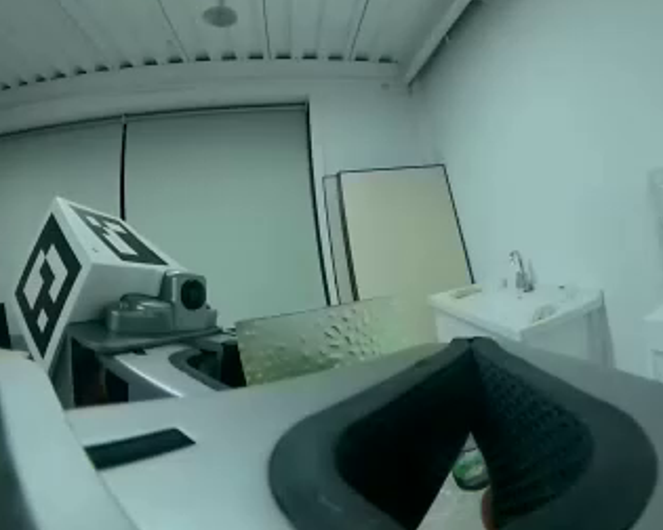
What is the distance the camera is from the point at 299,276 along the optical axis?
297.9 cm

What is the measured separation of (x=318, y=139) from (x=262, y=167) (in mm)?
592

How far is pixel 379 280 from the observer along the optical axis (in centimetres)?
236.5

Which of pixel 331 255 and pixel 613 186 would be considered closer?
pixel 613 186

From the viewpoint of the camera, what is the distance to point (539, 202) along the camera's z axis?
1.407 metres

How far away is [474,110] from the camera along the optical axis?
1849 millimetres

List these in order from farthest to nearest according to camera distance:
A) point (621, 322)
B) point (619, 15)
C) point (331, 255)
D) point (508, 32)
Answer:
point (331, 255), point (508, 32), point (621, 322), point (619, 15)

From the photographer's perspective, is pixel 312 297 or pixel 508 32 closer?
pixel 508 32

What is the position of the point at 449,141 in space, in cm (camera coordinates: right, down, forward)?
(90.5, -98.3, 231.6)

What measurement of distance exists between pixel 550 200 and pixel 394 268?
126.9 cm

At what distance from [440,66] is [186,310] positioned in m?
2.761

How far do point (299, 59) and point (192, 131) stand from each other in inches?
47.73

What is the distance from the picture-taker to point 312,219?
2981 mm

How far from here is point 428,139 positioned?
2.673 meters

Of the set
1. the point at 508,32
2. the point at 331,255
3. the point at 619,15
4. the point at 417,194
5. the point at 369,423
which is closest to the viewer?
the point at 369,423

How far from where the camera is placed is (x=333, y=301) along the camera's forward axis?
2828 millimetres

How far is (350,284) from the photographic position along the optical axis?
2.613 metres

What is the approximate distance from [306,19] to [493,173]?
1.865m

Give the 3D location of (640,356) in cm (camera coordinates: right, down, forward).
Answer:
(121.7, 49.2, 94.1)

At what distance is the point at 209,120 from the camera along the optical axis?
3.001 m

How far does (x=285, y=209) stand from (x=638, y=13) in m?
2.888

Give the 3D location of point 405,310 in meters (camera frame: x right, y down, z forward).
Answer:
(0.515, 0.340, 2.347)

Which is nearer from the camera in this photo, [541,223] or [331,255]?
[541,223]
